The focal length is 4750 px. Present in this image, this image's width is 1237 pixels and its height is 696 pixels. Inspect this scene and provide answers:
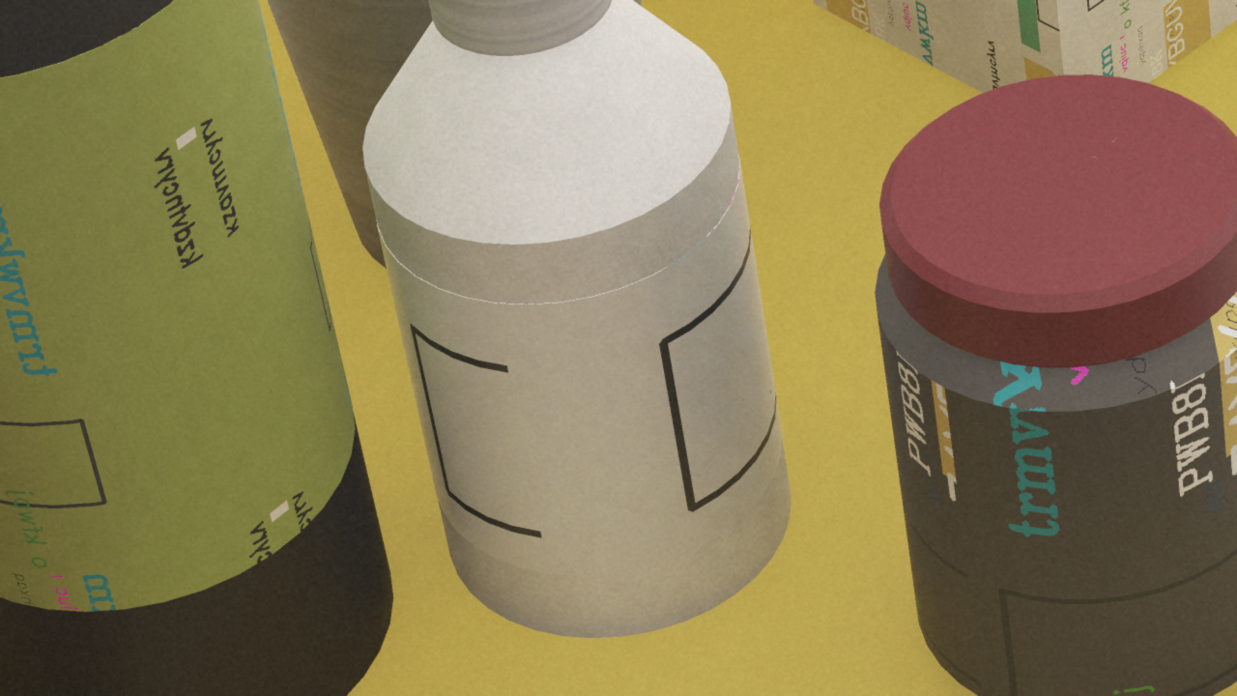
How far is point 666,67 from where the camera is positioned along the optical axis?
773 millimetres

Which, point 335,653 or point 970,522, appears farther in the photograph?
point 335,653

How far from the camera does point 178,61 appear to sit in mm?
727

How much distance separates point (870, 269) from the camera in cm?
88.6

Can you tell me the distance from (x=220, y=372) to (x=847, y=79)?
209 millimetres

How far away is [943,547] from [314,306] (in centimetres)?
11.1

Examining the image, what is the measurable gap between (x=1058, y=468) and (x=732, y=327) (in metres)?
0.07

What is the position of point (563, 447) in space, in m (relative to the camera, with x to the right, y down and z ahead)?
(-0.009, 0.017, 0.792)

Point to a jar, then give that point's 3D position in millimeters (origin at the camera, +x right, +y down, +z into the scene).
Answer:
[1068, 387], at (70, 6, 736)

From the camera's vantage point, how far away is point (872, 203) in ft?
2.95

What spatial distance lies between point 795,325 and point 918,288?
0.14 metres

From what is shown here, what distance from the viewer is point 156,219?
2.421 feet

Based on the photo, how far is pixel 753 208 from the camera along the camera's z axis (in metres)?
0.90

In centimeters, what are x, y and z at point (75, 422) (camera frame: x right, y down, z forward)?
(-8.6, 1.2, 75.7)

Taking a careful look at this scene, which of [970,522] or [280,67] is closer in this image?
[970,522]

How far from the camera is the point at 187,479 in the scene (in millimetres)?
770

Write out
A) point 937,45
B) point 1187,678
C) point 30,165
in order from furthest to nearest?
point 937,45
point 1187,678
point 30,165

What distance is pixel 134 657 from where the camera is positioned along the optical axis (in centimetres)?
79.1
